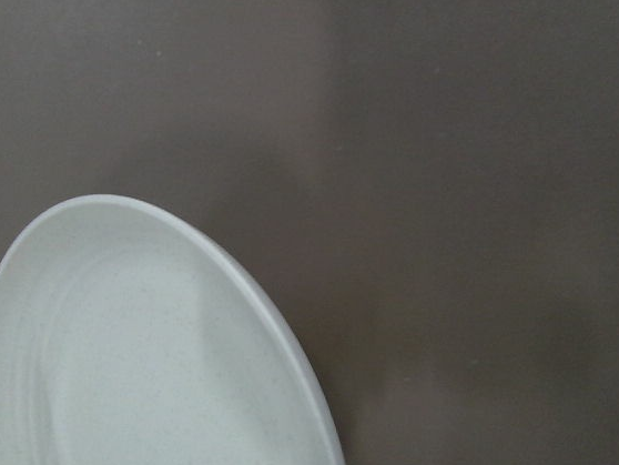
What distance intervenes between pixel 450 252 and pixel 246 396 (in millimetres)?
97

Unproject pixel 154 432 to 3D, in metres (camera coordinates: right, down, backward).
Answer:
(-0.067, 0.086, -0.218)

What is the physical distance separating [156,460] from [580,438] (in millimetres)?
168

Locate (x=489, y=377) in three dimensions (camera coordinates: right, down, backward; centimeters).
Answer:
(6.7, 5.4, -19.1)

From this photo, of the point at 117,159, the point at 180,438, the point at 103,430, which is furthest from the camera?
the point at 117,159

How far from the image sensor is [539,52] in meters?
0.18

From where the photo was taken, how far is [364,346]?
21.2cm

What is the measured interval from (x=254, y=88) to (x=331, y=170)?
0.05 m

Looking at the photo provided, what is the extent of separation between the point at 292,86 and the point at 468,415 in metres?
0.15

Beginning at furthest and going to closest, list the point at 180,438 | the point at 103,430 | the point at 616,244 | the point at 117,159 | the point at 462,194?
the point at 117,159
the point at 103,430
the point at 180,438
the point at 462,194
the point at 616,244

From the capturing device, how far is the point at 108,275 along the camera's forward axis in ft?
0.73

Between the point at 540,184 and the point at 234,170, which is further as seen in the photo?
the point at 234,170

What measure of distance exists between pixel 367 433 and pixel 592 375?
0.09 meters

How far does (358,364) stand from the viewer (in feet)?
0.70

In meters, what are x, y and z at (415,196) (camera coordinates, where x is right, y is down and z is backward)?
(0.041, -0.014, -0.199)

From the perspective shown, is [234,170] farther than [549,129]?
Yes

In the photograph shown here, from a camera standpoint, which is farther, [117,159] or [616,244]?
[117,159]

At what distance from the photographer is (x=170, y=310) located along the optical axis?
0.21 meters

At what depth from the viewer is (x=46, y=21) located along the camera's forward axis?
284 millimetres

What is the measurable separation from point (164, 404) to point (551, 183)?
17.4cm

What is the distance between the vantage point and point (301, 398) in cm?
18.0

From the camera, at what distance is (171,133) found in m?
0.25

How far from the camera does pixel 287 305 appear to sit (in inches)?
8.91
